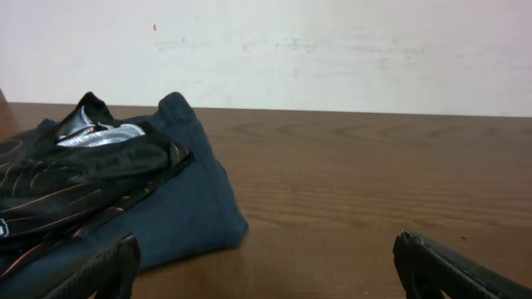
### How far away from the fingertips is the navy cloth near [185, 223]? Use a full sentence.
The navy cloth near [185, 223] is located 7.0in from the end effector's fingertips.

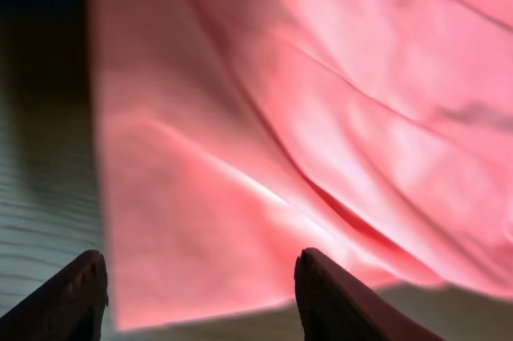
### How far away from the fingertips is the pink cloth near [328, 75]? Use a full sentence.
The pink cloth near [328, 75] is located 4.9in from the end effector's fingertips.

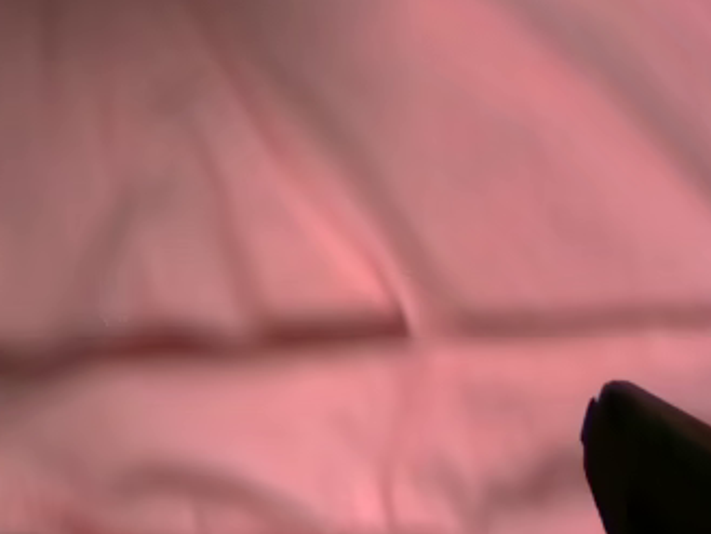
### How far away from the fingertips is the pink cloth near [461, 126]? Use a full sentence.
The pink cloth near [461, 126] is located 7.3in from the end effector's fingertips.

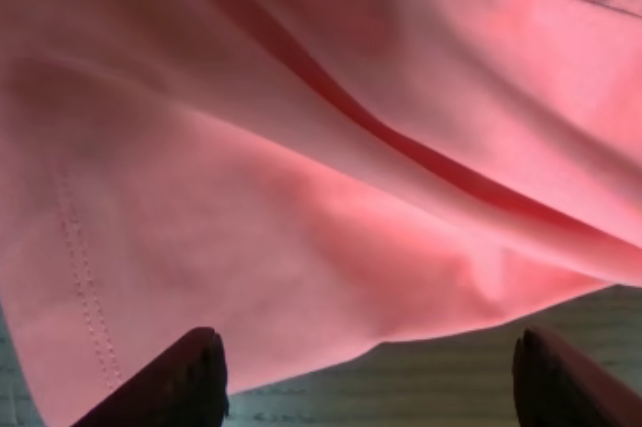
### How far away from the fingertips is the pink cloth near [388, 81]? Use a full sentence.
The pink cloth near [388, 81] is located 3.3in from the end effector's fingertips.

